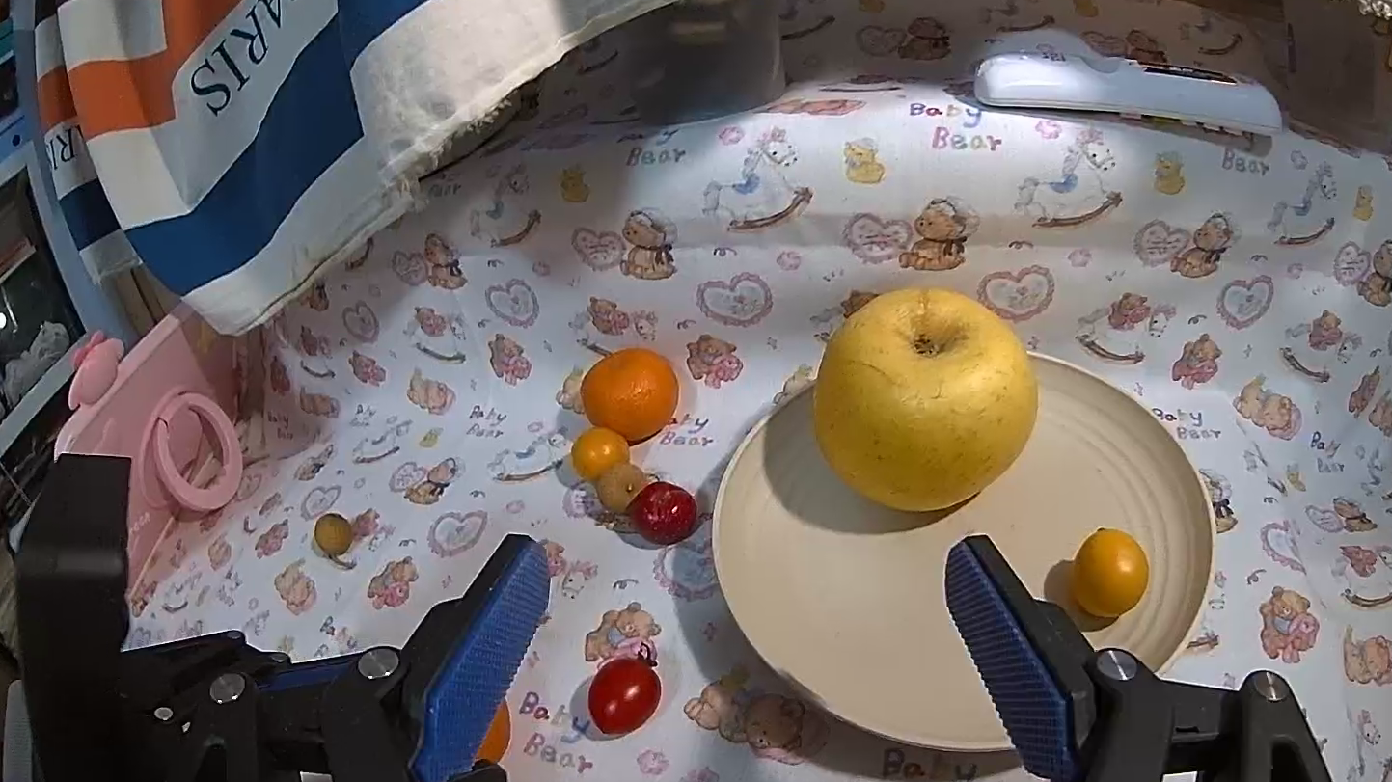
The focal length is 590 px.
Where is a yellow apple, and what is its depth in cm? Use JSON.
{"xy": [928, 386], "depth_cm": 19.1}
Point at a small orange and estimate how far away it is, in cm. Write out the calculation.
Location: (633, 386)
Edge pixels: (589, 371), (673, 411)
Size in pixels = √((673 − 589)² + (411 − 371)²) = 93 px
True size ≈ 4.8 cm
Distance from the camera = focal length × true size ÷ size in pixels = 590 × 4.8 ÷ 93 = 30.5 cm
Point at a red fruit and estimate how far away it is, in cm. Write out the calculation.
Location: (665, 512)
Edge pixels: (641, 489), (687, 535)
Size in pixels = √((687 − 641)² + (535 − 489)²) = 65 px
True size ≈ 2.7 cm
Distance from the camera = focal length × true size ÷ size in pixels = 590 × 2.7 ÷ 65 = 24.5 cm
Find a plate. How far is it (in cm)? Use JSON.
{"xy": [832, 581], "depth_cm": 21.3}
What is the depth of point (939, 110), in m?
0.215
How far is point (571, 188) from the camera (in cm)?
26.1
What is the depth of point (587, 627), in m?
0.217
